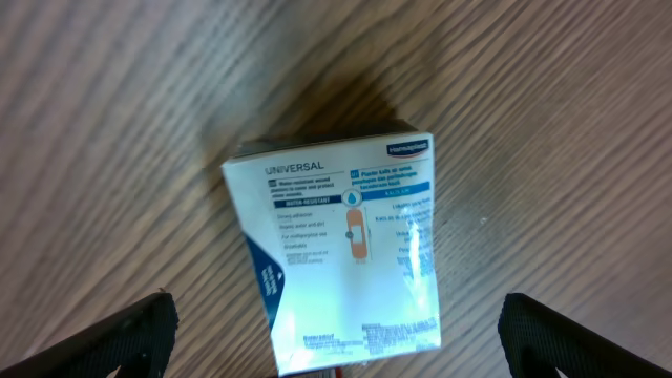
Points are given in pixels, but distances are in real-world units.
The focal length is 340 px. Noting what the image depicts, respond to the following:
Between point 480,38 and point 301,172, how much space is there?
10.6cm

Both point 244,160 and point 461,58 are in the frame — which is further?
point 461,58

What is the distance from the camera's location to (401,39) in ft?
0.502

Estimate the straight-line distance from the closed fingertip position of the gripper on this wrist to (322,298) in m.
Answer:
0.057

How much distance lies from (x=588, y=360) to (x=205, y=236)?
159 mm

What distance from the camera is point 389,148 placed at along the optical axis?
0.412 feet

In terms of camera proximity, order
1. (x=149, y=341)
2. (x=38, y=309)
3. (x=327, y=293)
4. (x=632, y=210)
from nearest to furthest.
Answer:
1. (x=149, y=341)
2. (x=327, y=293)
3. (x=38, y=309)
4. (x=632, y=210)

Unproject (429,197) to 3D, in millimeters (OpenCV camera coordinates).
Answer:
(38, 4, 134)

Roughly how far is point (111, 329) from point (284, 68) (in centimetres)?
11.8

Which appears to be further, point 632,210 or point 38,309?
point 632,210

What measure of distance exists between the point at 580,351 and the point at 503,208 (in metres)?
0.135

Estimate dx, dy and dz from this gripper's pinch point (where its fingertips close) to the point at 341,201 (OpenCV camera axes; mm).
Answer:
(4, -30, 39)

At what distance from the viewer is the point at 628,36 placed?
164 millimetres

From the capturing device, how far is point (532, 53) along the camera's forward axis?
162 mm

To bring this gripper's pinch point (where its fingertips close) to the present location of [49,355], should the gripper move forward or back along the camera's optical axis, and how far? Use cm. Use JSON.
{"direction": "back", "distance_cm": 3.4}

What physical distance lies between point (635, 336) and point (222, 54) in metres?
0.315

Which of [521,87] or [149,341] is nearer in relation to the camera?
[149,341]

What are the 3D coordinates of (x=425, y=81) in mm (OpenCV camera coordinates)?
(44, -50, 160)

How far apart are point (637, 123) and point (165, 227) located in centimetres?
25.3

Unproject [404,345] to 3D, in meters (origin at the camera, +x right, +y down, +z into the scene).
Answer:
(0.034, 0.075, 0.160)

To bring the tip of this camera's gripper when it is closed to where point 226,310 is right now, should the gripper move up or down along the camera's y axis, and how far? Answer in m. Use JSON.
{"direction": "down", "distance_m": 0.034}

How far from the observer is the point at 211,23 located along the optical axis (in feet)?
0.469

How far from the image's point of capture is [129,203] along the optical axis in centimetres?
16.4

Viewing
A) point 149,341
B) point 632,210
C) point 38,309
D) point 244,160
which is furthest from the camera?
point 632,210

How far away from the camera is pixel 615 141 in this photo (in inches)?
7.16

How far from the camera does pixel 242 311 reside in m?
0.191

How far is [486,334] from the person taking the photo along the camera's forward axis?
0.217 m
